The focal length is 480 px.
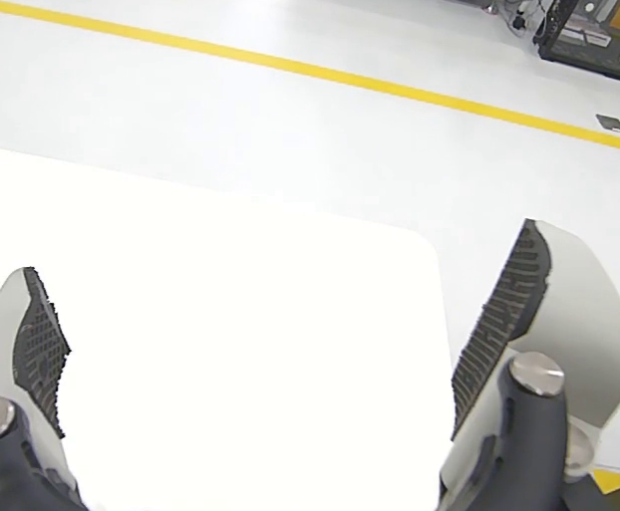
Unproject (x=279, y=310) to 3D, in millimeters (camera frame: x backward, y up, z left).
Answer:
(-368, -44, 27)

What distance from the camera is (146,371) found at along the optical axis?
0.318 metres

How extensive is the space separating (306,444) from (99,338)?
16.0 centimetres

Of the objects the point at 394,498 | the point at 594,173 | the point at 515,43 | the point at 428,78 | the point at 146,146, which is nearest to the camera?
the point at 394,498

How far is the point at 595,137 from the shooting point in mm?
2004

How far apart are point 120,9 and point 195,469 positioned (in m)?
2.214

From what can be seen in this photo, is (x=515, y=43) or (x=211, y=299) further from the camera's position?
(x=515, y=43)

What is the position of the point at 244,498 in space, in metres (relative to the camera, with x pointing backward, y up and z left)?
(-0.279, -0.144, 0.041)

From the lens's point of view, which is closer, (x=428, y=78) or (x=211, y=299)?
(x=211, y=299)

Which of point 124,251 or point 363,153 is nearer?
point 124,251

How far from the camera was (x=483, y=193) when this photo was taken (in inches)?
63.60

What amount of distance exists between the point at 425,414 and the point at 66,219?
1.053ft

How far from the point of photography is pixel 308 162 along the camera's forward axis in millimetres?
1553

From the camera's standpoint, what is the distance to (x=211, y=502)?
0.275 meters

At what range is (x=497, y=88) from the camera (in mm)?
2108

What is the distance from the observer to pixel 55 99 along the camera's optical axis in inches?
60.98

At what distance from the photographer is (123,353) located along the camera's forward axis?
0.324 metres

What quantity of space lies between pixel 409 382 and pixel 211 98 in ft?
5.101

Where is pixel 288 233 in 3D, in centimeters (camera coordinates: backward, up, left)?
(-42.2, 1.8, 2.4)

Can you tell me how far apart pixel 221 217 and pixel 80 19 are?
6.382 feet

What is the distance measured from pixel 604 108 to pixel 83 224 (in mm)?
2480

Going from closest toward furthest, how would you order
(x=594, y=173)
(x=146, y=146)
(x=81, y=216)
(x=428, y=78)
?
(x=81, y=216) < (x=146, y=146) < (x=594, y=173) < (x=428, y=78)

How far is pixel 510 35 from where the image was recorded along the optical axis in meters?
2.536
